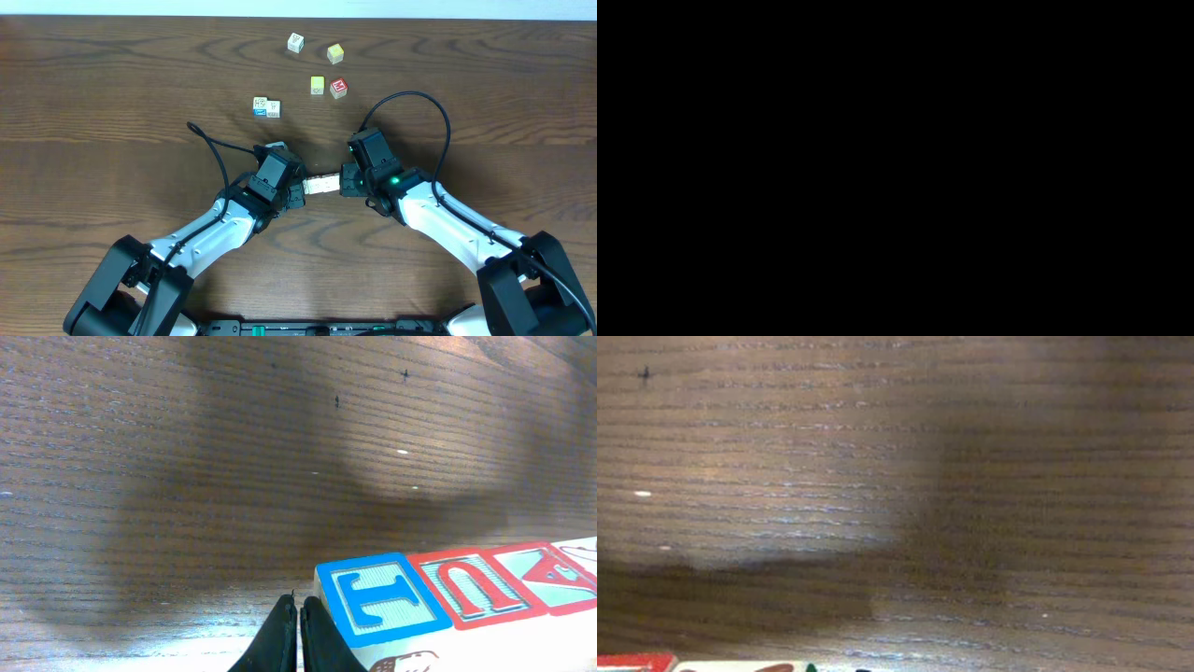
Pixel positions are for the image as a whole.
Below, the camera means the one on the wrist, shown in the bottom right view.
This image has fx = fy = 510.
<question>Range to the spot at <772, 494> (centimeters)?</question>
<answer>14.1 cm</answer>
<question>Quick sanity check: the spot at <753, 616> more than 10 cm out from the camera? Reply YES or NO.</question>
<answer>YES</answer>
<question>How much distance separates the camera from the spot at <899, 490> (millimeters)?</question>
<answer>137 mm</answer>
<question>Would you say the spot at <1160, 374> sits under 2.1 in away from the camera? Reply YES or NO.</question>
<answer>NO</answer>
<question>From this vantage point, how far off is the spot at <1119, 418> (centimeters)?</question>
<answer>13.2 cm</answer>
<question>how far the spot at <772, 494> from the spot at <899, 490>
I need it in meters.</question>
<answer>0.036 m</answer>
